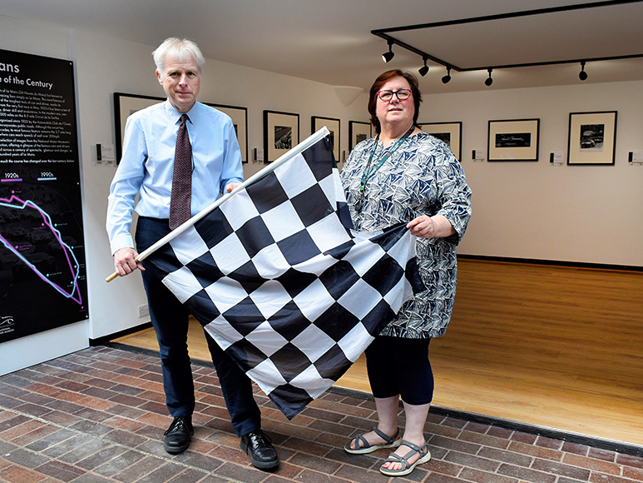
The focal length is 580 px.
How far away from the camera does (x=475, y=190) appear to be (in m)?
8.28

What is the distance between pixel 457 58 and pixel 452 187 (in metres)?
3.76

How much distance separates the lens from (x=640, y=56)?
17.9ft

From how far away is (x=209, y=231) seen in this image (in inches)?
92.3

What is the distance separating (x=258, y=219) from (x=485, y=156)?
6510mm

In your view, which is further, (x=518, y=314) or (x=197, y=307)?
(x=518, y=314)

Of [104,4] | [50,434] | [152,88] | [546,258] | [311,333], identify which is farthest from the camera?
[546,258]

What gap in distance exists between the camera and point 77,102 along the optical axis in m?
4.07

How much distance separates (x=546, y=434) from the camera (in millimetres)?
2791

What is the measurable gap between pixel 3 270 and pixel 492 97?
259 inches

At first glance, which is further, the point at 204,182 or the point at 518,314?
the point at 518,314

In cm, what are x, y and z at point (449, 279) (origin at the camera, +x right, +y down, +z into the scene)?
(52, 15, 237)

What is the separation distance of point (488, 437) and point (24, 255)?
2986 millimetres

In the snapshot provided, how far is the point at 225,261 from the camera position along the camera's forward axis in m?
2.34

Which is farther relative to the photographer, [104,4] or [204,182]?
[104,4]

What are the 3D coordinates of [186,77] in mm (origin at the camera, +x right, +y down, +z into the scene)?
(-549, -669, 2362)

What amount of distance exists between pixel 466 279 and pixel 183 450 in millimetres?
4985

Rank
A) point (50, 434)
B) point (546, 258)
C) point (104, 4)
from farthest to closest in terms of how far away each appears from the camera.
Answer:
point (546, 258)
point (104, 4)
point (50, 434)

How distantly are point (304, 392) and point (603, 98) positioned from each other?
6.72m

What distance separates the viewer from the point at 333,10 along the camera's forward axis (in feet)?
12.2

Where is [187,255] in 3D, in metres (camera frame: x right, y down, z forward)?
(-0.54, 0.06, 2.36)

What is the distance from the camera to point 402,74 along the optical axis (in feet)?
7.62

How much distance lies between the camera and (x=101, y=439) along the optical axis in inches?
108
